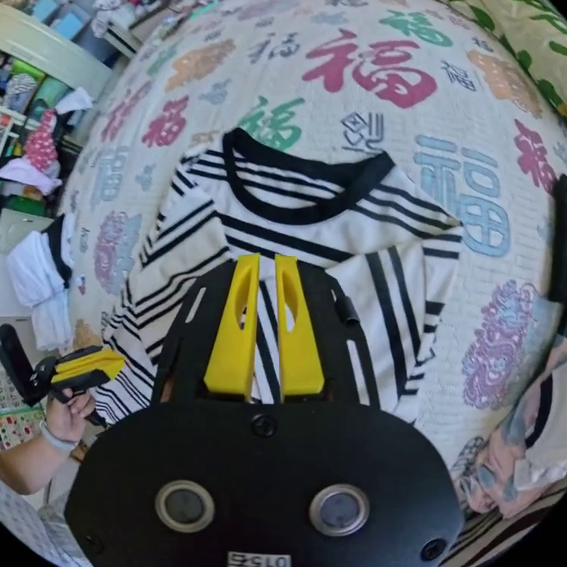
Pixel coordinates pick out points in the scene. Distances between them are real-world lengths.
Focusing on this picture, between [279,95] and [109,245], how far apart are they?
38.6 cm

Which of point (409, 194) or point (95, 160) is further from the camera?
point (95, 160)

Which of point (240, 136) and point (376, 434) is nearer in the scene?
point (376, 434)

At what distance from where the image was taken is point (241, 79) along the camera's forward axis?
9.17 inches

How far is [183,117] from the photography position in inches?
10.51

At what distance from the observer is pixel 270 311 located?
218mm

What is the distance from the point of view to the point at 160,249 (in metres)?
0.27

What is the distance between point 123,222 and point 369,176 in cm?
38.8

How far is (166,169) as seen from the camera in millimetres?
273

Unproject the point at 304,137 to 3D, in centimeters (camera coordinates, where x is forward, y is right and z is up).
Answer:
(20.9, 2.6, 16.7)

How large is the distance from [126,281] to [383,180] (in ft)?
1.27

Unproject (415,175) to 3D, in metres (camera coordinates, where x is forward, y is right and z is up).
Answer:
(0.181, 0.141, 0.109)

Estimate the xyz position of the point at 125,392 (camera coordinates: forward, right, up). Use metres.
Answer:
(0.299, -0.285, -0.209)

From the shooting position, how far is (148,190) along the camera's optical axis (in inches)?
11.17

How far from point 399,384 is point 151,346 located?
31.7 cm

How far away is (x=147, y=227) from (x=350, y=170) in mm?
299

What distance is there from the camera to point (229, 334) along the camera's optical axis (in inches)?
2.94

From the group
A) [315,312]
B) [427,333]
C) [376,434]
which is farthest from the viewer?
[427,333]

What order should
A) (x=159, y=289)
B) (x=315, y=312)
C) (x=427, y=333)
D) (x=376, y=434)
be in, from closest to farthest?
(x=376, y=434) → (x=315, y=312) → (x=427, y=333) → (x=159, y=289)

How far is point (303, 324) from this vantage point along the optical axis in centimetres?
8.0

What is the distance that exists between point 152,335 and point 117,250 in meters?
0.17

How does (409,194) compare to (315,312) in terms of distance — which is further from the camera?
(409,194)

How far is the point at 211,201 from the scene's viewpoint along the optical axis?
242 mm
